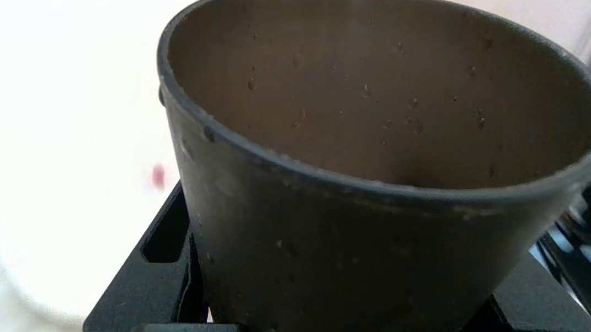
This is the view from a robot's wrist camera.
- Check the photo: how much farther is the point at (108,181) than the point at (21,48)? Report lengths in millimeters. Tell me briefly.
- 44 millimetres behind.
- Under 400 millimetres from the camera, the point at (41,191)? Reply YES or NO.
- YES.
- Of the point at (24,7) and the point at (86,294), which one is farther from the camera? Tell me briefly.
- The point at (86,294) is further.
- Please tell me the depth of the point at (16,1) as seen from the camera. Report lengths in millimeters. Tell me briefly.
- It's 184 millimetres away.
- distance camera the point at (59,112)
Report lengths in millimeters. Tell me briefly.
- The camera is 217 millimetres from the point at (59,112).
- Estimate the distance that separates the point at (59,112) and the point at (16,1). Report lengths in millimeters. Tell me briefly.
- ~63 millimetres
